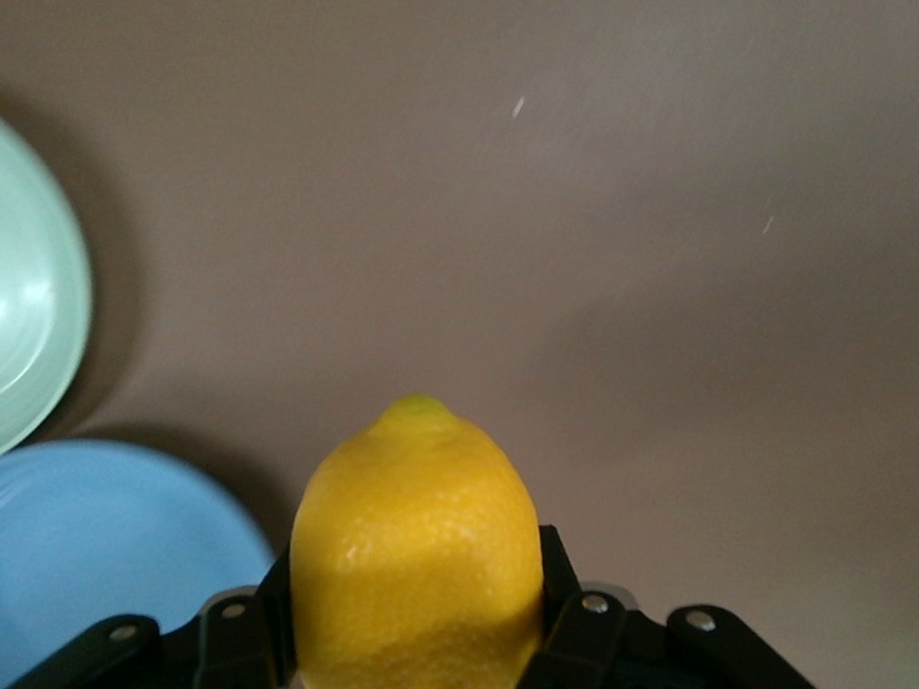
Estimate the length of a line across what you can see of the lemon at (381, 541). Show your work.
Real span ~ 5.5 cm
Opposite edges: (292, 541), (539, 541)
Apparent span = 539 - 292 = 247 px
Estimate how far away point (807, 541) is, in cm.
35.5
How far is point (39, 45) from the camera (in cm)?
27.2
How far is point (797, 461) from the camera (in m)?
0.346
